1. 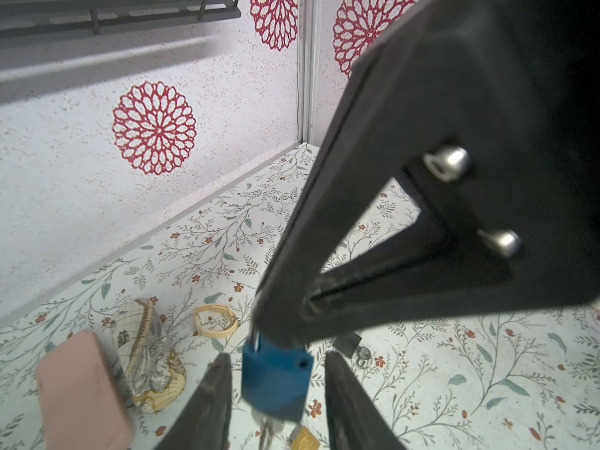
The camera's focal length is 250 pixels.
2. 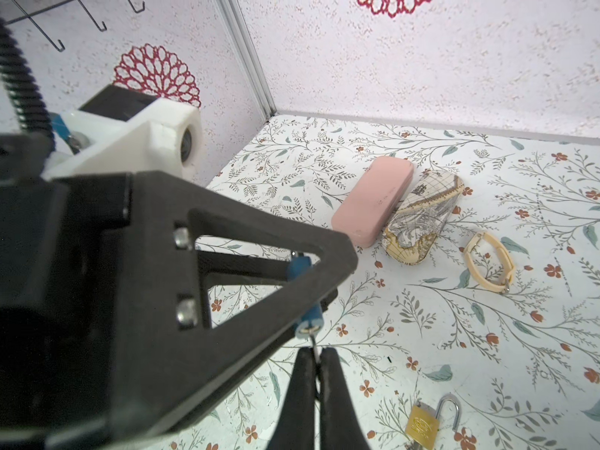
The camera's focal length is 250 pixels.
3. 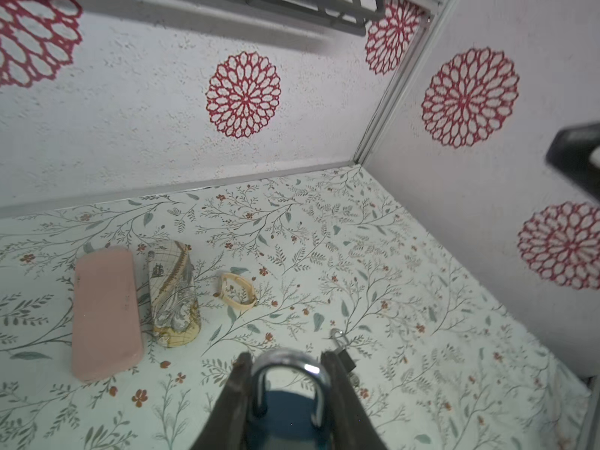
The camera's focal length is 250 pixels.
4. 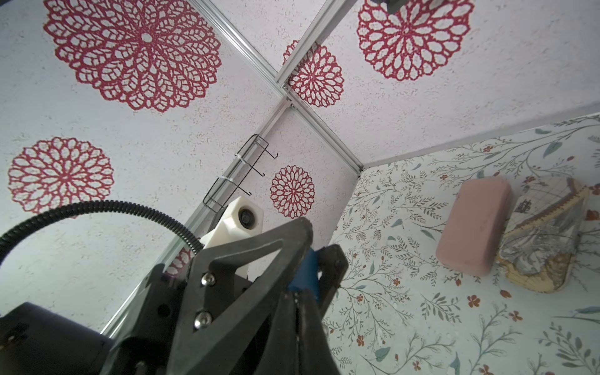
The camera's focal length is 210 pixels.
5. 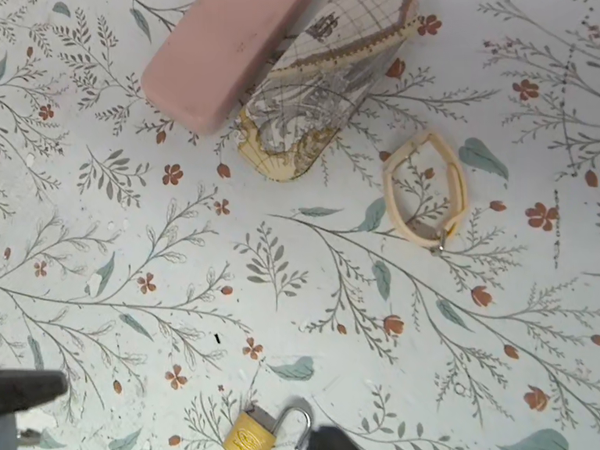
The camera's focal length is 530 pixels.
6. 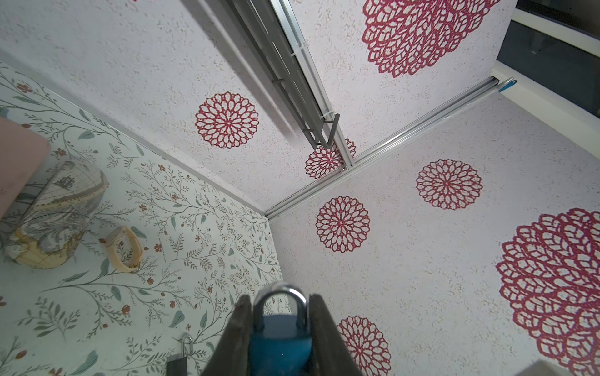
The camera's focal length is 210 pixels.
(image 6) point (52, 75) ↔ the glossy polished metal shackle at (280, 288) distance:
577 mm
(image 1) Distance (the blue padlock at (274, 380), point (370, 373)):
306 mm
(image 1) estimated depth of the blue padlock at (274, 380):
85 mm
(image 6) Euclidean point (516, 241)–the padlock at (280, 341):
791 mm
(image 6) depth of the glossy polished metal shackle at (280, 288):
86 mm
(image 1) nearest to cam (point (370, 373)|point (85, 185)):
point (370, 373)
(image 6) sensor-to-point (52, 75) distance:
392 mm
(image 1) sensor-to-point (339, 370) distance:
81 mm
